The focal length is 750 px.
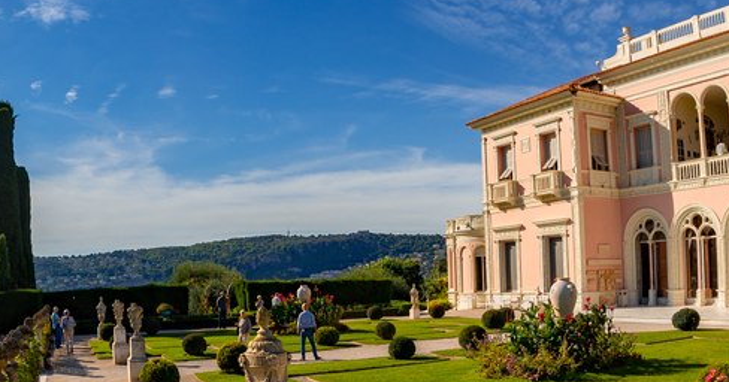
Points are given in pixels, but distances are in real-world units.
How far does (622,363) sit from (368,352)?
369 inches

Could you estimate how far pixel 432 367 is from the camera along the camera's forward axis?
61.6 ft

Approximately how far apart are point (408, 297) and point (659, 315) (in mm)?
26283

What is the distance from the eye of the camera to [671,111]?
1221 inches

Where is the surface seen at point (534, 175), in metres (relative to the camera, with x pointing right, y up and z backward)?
(7.74, 0.67, -33.59)

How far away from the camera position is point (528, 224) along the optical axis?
34.4 m

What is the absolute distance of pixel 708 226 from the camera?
95.2ft

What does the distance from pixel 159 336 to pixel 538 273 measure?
17.9 meters

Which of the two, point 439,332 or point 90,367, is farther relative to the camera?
point 439,332

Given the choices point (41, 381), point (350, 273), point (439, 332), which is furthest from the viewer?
point (350, 273)

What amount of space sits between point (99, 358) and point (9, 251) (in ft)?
70.6

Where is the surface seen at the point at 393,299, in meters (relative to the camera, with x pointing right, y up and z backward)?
(2.11, -7.51, -51.10)

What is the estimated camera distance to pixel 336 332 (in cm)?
2648

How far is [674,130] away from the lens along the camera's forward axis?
31.1m

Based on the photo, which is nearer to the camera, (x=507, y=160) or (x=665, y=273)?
(x=665, y=273)

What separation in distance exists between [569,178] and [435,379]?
701 inches

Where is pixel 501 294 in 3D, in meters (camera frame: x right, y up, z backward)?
(6.83, -5.17, -36.36)

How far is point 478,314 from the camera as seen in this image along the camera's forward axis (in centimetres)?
3750

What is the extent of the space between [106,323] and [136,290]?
5.36 metres

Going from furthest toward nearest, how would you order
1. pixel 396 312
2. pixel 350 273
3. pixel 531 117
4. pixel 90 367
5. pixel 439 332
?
pixel 350 273
pixel 396 312
pixel 531 117
pixel 439 332
pixel 90 367

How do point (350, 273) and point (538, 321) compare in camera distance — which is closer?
point (538, 321)

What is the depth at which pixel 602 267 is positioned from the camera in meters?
31.5

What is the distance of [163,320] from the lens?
1546 inches
